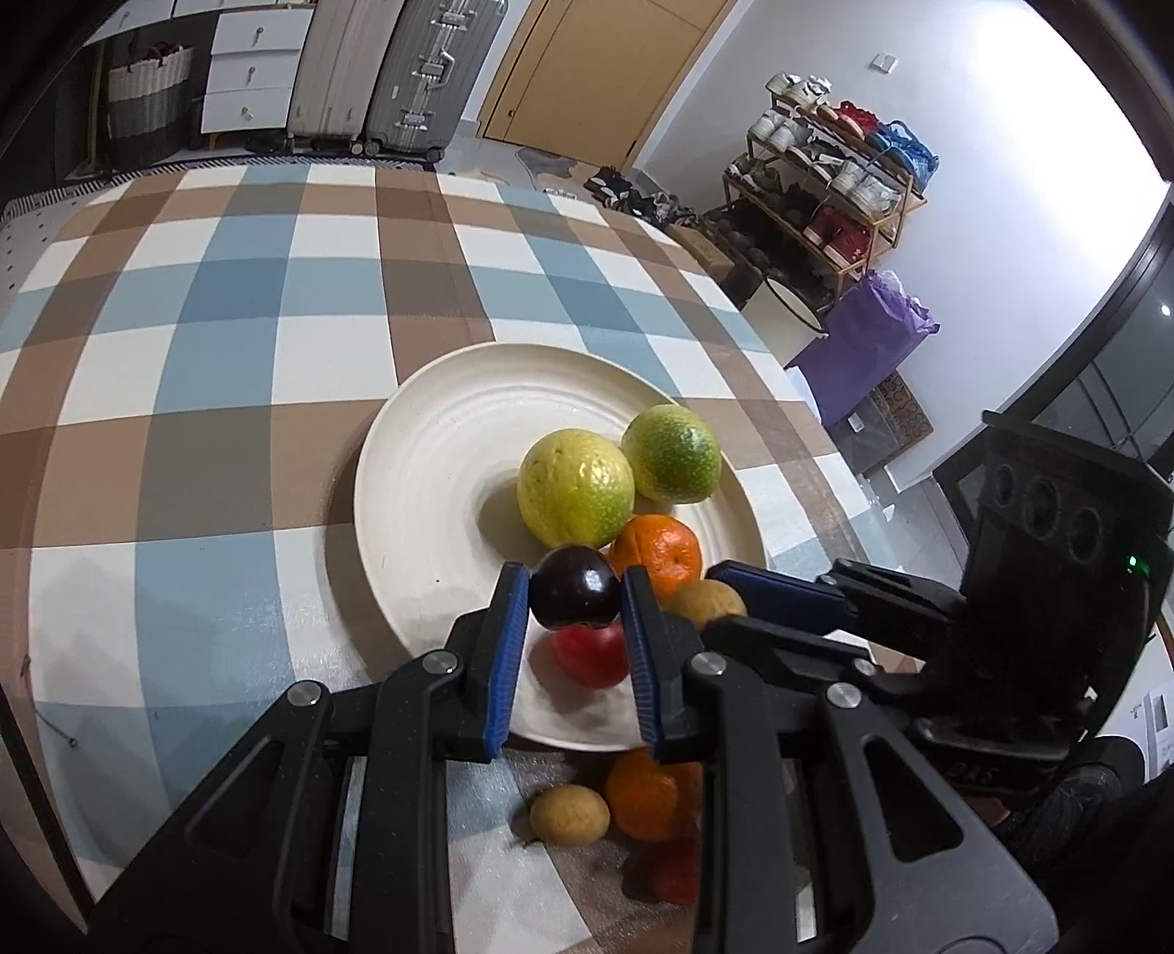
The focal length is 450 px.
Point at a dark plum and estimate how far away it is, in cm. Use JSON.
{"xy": [572, 584], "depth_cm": 10.8}
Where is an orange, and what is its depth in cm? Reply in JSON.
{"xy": [654, 803], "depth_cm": 12.8}
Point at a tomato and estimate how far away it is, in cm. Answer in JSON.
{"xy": [593, 657], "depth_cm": 16.1}
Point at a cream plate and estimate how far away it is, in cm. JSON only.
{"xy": [438, 521], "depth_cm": 19.2}
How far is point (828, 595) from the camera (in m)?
0.136
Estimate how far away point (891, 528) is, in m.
1.416
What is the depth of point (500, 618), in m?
0.089
